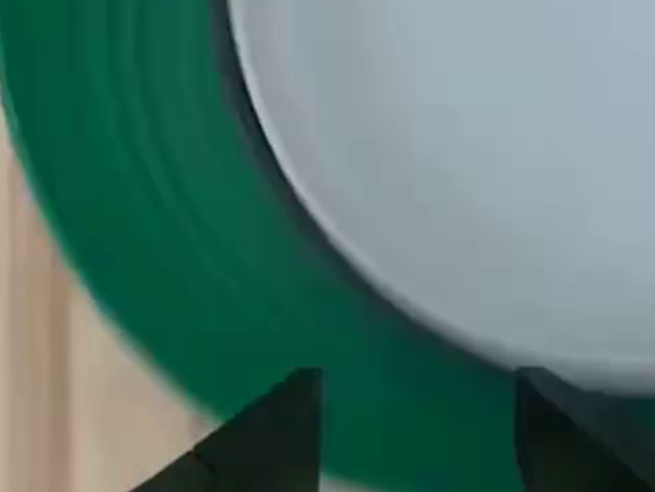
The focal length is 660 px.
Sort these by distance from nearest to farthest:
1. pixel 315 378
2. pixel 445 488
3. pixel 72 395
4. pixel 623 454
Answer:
pixel 623 454
pixel 315 378
pixel 445 488
pixel 72 395

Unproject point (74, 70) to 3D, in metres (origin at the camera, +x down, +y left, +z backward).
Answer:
(-0.042, 0.060, -0.163)

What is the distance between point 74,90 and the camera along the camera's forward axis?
0.532ft

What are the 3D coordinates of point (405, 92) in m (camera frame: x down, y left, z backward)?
(-0.038, -0.019, -0.165)

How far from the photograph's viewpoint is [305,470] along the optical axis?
8.6 cm

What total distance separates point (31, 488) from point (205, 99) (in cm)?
15.0

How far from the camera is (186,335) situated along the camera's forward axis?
0.157 meters

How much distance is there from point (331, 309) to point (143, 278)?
0.046 m

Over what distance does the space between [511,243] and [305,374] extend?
3.02 inches

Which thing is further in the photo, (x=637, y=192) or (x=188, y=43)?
(x=188, y=43)

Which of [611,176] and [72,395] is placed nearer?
[611,176]

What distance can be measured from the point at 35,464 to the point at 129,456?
0.114 ft

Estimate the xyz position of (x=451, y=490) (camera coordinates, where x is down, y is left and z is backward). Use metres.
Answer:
(0.054, -0.028, -0.143)

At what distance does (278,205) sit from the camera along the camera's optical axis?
0.172m

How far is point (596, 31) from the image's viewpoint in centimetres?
16.2

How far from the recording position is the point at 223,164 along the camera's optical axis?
6.83 inches

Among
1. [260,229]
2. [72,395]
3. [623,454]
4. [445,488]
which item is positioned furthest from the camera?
[72,395]

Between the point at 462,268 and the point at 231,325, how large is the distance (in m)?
0.058

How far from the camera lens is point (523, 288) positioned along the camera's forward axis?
0.156 m

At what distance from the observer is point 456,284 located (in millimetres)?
159

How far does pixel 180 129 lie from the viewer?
17.3cm
